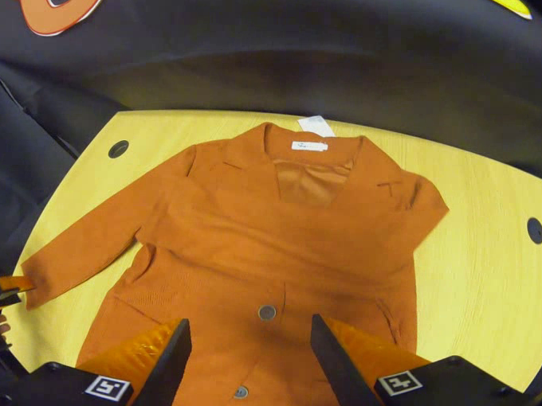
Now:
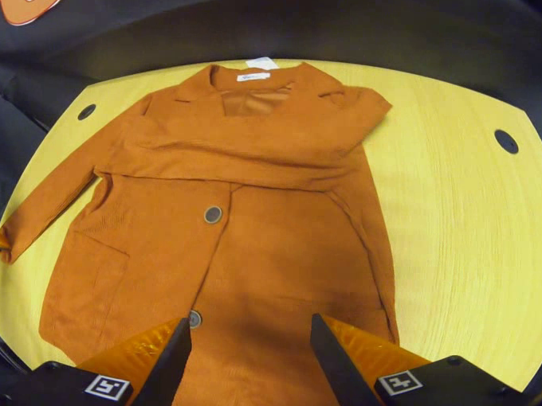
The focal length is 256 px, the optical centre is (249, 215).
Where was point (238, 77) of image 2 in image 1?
[293, 144]
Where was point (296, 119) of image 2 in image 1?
[354, 213]
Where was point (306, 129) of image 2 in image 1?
[363, 229]
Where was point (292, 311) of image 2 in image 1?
[326, 396]
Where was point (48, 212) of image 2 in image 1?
[80, 265]
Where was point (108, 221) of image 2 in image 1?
[153, 297]
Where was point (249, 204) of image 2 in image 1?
[302, 306]
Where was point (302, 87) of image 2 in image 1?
[361, 170]
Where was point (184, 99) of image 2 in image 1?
[234, 163]
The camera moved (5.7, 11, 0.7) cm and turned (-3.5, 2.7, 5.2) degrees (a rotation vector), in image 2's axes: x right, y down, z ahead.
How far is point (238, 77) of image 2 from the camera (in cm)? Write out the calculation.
Same point in image 1: (293, 144)
Lens distortion: too large to triangulate
Estimated depth ≈ 39.2 cm
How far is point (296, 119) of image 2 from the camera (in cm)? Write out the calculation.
Same point in image 1: (354, 213)
Lens distortion: too large to triangulate
Estimated depth ≈ 31.3 cm
